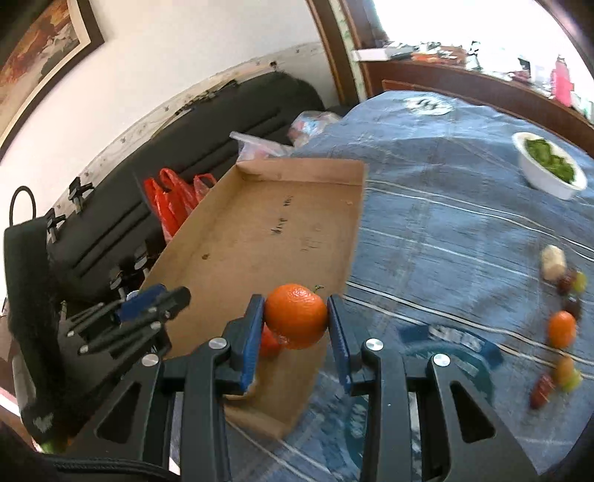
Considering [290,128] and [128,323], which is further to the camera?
[290,128]

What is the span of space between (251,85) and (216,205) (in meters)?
0.99

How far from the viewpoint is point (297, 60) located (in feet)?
3.58

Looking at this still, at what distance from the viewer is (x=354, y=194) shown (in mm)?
276

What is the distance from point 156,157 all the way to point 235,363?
1.09 metres

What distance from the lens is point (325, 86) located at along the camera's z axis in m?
1.23

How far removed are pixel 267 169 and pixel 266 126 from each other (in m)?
0.83

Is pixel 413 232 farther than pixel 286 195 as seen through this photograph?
No

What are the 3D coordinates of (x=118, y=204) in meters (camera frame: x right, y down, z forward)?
(-0.832, -0.189, 0.839)

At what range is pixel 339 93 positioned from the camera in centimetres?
116.9

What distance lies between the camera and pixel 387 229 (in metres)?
0.23

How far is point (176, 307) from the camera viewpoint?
0.534 feet

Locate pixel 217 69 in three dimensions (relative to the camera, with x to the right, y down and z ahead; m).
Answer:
(-0.424, -0.971, 0.938)

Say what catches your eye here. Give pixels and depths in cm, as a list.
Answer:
- orange (296, 314): 10.3 cm
- blue tablecloth (445, 207): 22.3 cm

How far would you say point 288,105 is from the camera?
39.96 inches

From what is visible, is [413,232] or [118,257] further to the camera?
[118,257]

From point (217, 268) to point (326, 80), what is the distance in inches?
59.23

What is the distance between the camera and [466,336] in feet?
0.44
